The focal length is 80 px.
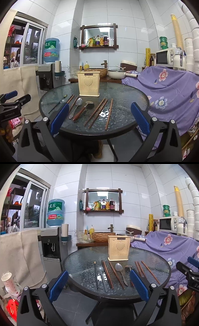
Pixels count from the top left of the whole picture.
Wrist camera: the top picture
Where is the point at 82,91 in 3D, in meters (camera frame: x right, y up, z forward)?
(-0.110, -0.075, 0.494)

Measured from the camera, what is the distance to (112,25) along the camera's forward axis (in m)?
1.26

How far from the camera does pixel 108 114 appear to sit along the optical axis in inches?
11.89

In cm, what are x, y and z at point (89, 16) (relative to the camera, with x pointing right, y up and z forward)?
(-21.5, 146.1, 129.9)

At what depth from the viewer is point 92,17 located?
51.22 inches

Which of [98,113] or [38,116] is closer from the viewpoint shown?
[98,113]

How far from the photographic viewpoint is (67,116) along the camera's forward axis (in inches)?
10.62

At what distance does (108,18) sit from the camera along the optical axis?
1268mm

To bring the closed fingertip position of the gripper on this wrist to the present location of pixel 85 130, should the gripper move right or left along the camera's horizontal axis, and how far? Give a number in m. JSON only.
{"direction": "left", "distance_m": 0.045}

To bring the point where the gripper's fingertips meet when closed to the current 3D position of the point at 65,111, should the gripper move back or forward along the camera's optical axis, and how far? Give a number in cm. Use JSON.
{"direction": "back", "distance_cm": 3.3}

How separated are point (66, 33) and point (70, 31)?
0.08 m

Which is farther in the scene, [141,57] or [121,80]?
[141,57]

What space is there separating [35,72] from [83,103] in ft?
3.56

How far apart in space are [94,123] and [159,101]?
2.152ft

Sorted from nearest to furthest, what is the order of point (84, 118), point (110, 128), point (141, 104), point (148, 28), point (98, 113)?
point (110, 128), point (84, 118), point (98, 113), point (141, 104), point (148, 28)

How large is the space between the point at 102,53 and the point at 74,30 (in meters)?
0.71

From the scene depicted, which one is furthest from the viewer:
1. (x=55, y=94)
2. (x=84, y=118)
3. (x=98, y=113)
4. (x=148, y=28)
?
(x=148, y=28)

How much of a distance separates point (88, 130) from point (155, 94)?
0.76m

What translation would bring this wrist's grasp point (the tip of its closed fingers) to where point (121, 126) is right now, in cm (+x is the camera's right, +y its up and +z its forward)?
(7.6, -12.4, 9.8)

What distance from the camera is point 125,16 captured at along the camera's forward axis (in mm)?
1201

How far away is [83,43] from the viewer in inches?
56.24

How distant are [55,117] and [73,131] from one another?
0.560 feet

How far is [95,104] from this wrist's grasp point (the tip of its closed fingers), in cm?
28.3

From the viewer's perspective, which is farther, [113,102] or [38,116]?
[38,116]

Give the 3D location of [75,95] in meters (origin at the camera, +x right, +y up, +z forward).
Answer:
(-0.170, -0.104, 0.508)

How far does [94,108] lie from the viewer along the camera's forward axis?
348 millimetres

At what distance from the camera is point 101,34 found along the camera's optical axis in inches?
54.50
